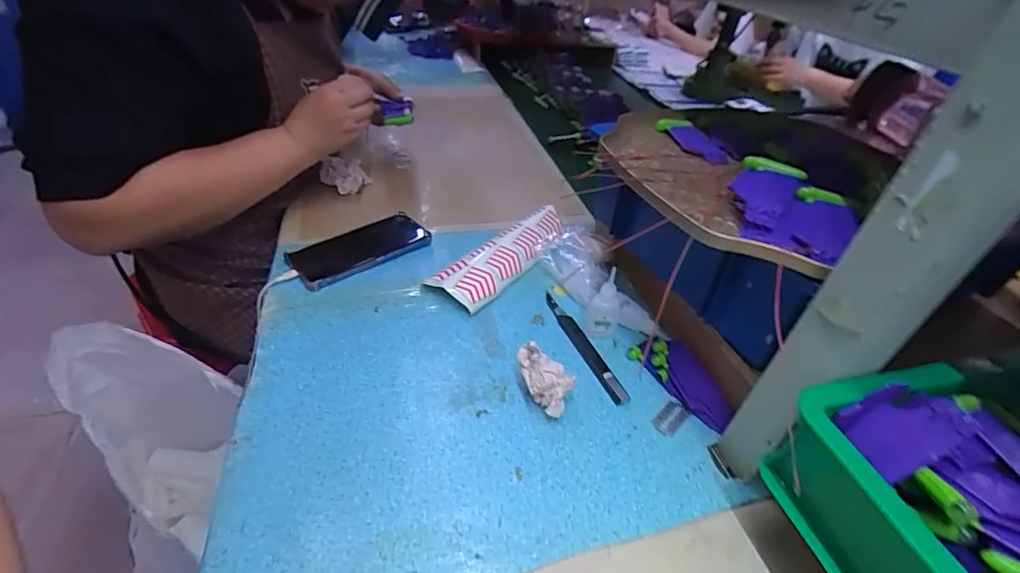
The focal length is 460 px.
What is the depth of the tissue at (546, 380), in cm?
42.9
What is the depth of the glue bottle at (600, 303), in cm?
49.3
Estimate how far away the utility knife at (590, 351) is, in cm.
49.8
